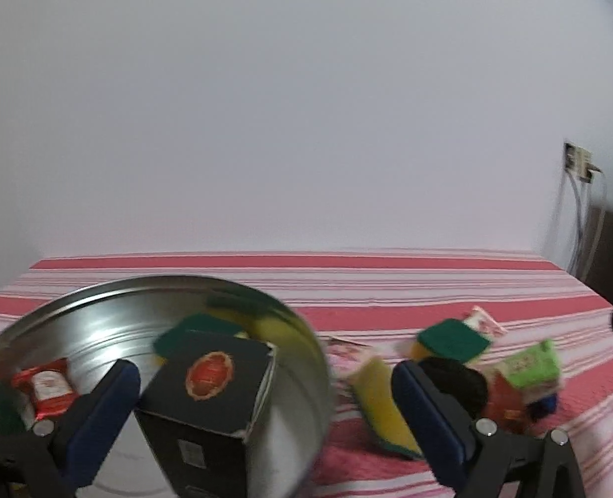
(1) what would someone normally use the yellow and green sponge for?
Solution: It's normally used for scrubbing and washing dishes or surfaces.
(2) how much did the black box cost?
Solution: Can't tell from a photo.
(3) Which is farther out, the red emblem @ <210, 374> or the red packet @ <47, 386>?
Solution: red packet
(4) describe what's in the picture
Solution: A gripper's dark fingers reach over a striped cloth with sponges and small packets on it, next to a shiny metal bowl with a black box in front, against a plain pale wall.
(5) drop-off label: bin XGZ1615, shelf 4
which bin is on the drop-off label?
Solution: The label says bin XGZ1615.
